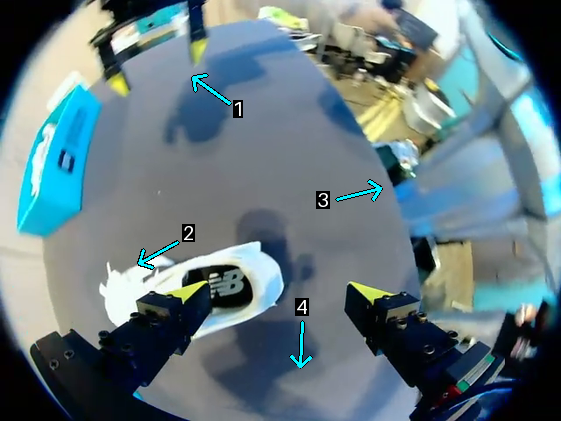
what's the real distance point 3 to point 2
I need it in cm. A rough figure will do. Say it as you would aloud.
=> Forty-four centimetres
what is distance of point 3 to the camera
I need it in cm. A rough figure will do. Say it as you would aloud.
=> Thirty centimetres
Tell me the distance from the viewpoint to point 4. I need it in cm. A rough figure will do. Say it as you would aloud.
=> Twenty-two centimetres
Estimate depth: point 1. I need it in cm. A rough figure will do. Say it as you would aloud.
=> Thirty-two centimetres
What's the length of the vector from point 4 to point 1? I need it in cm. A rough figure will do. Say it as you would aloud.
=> Sixty-three centimetres
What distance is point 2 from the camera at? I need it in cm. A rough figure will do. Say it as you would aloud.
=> Twenty-three centimetres
